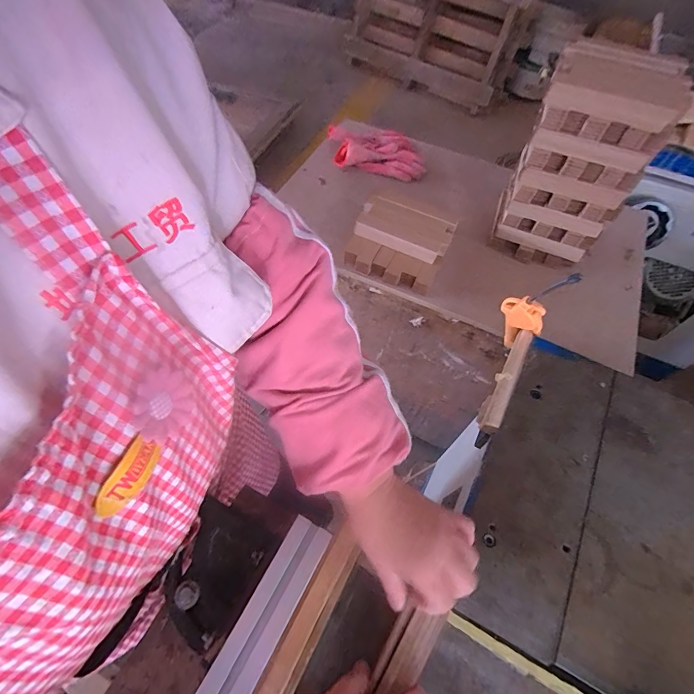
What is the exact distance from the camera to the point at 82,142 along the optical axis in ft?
0.54

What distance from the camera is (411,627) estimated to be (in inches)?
13.49

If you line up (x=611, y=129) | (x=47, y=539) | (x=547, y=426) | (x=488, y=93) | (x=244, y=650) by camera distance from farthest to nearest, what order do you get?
1. (x=488, y=93)
2. (x=611, y=129)
3. (x=547, y=426)
4. (x=244, y=650)
5. (x=47, y=539)

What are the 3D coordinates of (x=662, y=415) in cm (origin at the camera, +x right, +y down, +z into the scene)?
(39.9, 8.7, 48.5)

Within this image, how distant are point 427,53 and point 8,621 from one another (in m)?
2.89

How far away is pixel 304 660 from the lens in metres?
0.33

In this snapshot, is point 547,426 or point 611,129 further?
point 611,129

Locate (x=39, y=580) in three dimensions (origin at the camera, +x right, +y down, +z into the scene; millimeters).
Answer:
(-119, 91, 149)

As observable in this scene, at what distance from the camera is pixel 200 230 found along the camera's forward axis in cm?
20.0

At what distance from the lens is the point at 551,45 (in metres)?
2.12

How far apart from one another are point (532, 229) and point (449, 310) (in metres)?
0.21

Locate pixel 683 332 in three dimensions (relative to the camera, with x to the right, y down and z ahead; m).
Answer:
(1.037, -0.046, 1.184)

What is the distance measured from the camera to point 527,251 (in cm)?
74.4

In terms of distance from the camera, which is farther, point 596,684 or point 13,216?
point 596,684

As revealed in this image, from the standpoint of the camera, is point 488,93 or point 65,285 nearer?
point 65,285

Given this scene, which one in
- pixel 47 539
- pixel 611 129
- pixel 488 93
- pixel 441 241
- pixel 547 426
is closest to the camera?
pixel 47 539

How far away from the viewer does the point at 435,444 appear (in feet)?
3.90

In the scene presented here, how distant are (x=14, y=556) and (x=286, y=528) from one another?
29.6cm

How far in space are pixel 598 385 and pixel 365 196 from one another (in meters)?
0.62

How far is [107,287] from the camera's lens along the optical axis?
0.18 m

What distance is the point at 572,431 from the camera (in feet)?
1.56

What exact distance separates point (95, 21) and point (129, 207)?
0.07m

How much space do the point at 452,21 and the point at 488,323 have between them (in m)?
2.37
